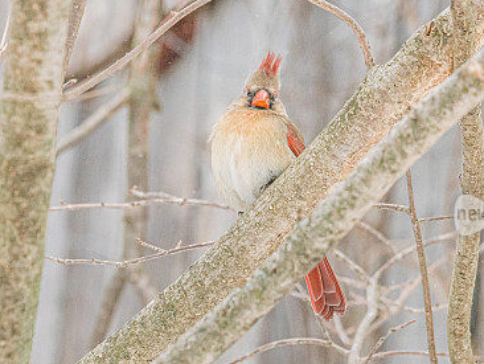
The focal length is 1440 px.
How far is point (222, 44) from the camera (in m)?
1.227
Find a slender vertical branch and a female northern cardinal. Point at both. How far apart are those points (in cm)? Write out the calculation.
Slender vertical branch: pixel (140, 90), depth ≈ 122.4 cm
Female northern cardinal: pixel (263, 159), depth ≈ 123.4 cm
Difference across the image ≈ 12.0 cm
Depth difference = 123.4 − 122.4 = 1.0 cm
Total distance = √(difference across the image² + depth difference²) = √(12.0² + 1.0²) = 12.0 cm
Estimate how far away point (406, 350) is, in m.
1.159
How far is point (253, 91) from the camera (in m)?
1.204
